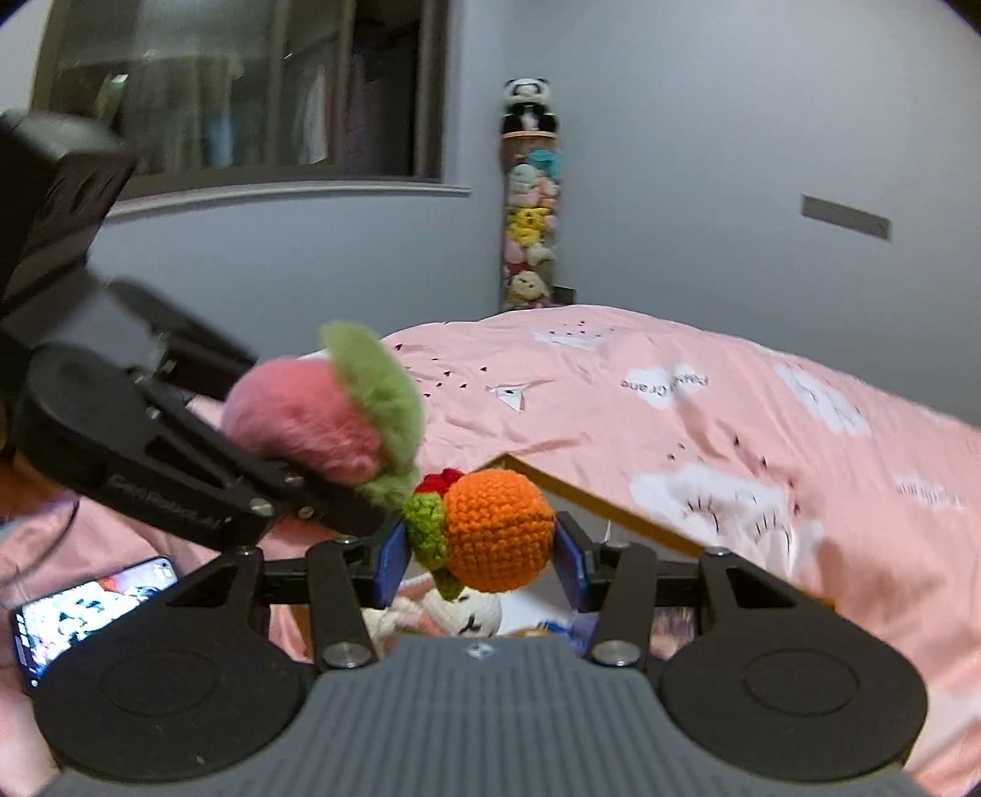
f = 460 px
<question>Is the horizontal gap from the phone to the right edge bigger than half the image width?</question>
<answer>yes</answer>
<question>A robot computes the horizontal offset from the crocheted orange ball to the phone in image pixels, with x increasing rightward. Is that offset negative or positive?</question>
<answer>negative</answer>
